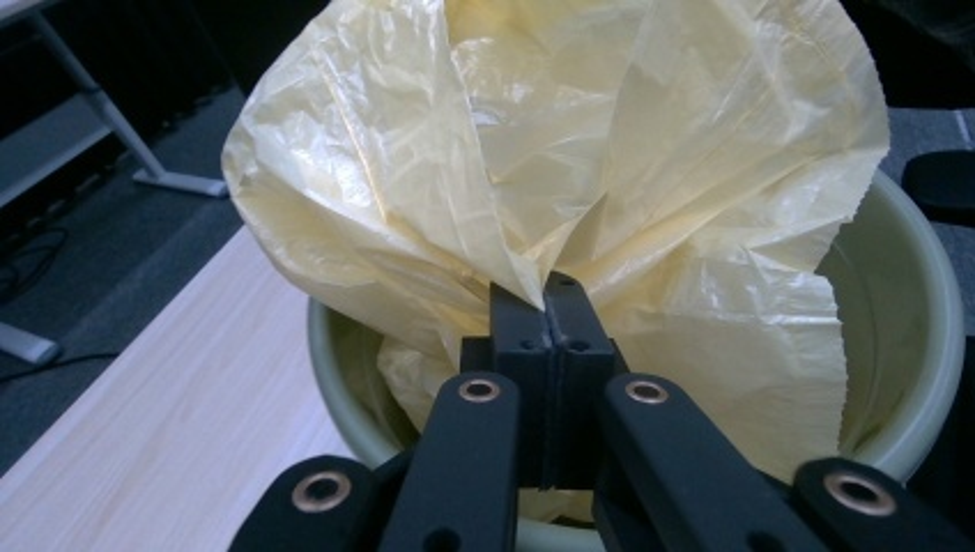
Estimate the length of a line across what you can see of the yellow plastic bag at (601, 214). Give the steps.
True size ≈ 15.7 cm
Opposite edges: (223, 170), (833, 242)
Size in the image = √((833 - 223)² + (242 - 170)²) = 614 px
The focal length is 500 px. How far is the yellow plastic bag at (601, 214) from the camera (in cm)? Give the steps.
Distance = focal length × true size / size in the image = 500 × 15.7 / 614 = 12.8 cm
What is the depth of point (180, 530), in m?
0.338
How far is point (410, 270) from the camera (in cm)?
12.1
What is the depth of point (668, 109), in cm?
13.6
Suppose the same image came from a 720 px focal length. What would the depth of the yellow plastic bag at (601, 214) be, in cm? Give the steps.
Distance = focal length × true size / size in the image = 720 × 15.7 / 614 = 18.4 cm
